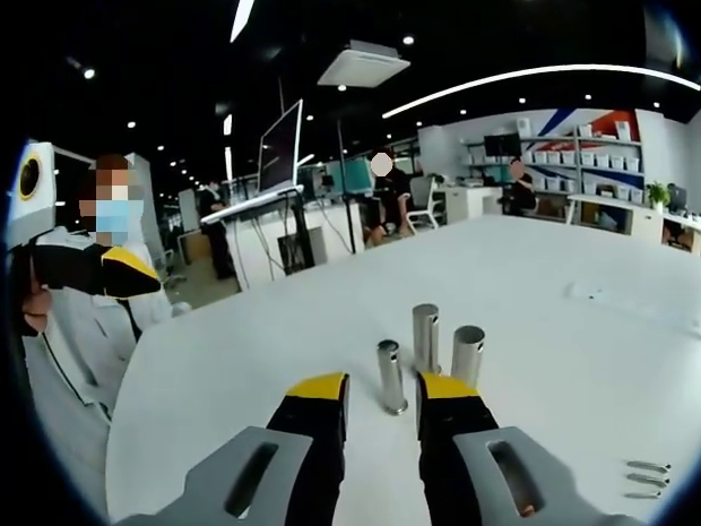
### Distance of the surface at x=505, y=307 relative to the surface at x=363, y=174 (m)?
Roughly 1.61 metres

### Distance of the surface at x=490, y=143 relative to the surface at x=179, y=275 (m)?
Roughly 5.66 metres

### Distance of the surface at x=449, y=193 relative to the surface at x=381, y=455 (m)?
Roughly 3.61 metres

